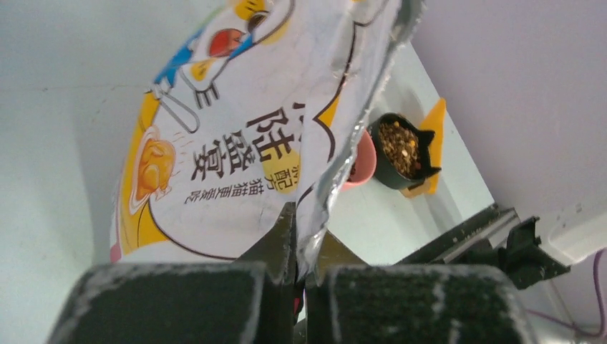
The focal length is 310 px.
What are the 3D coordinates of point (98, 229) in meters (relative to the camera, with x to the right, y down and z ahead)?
(-0.186, 0.051, 0.273)

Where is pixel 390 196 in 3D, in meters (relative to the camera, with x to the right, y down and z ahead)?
(0.145, 0.040, 0.526)

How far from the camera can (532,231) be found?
46.2 centimetres

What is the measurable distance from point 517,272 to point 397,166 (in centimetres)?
24.1

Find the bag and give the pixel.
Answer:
(229, 122)

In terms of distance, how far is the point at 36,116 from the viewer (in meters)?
0.282

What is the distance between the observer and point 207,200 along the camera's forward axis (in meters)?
0.168

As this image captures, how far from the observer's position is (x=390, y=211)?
1.673ft

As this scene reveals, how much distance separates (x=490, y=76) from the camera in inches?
30.04

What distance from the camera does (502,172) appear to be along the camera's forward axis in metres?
0.777

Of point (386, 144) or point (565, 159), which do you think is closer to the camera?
point (386, 144)

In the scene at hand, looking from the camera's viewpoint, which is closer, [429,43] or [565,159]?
[565,159]

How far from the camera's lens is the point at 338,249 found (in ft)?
0.295

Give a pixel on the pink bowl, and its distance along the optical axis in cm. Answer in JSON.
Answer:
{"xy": [363, 161], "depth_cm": 45.4}

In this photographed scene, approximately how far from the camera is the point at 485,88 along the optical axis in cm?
77.6

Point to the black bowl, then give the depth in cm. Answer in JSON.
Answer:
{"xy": [402, 147], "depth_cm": 51.9}

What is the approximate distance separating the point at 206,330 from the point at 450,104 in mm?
933

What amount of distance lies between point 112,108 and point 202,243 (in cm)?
24.6

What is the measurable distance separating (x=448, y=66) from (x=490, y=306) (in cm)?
93.5

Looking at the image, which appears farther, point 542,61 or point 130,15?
point 542,61
